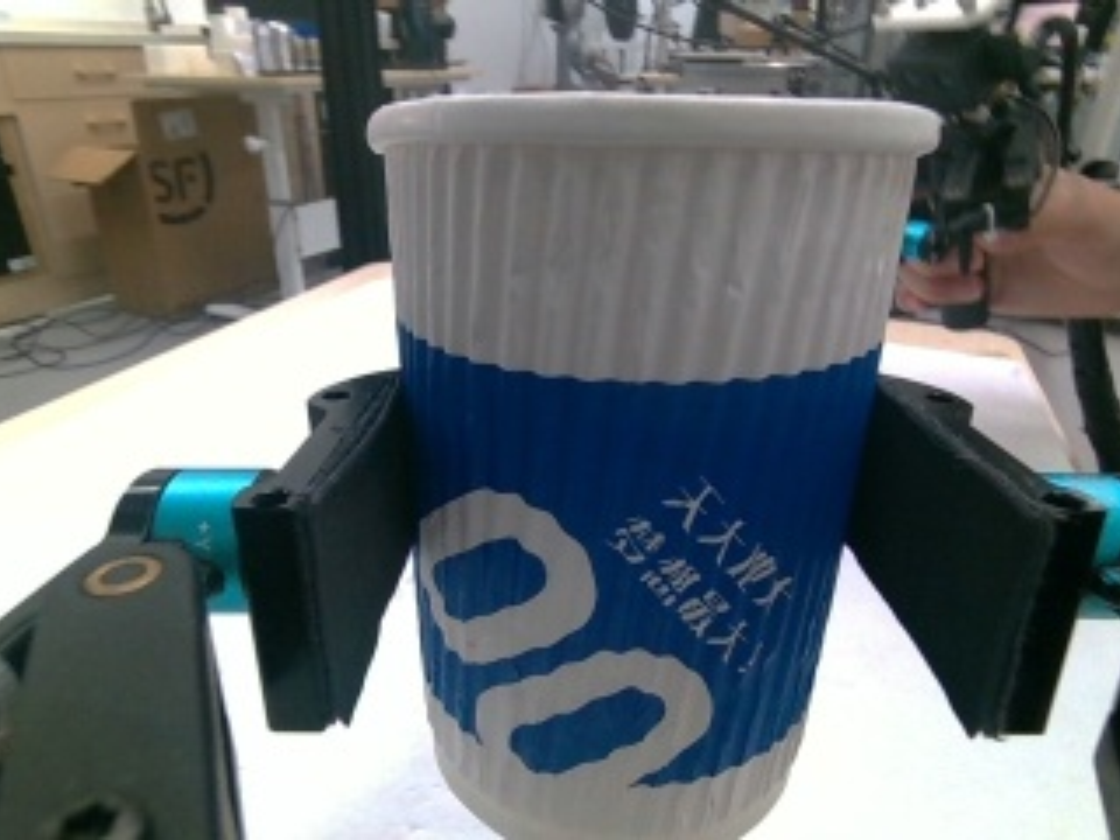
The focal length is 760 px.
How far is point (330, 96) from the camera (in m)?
1.325
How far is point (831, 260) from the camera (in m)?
0.073
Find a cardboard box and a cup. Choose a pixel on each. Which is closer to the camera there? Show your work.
Cardboard box: at (176, 187), depth: about 230.5 cm
Cup: at (645, 239), depth: about 6.9 cm
Depths: 6.9 < 230.5
Closer to the camera: cup
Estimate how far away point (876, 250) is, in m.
0.077
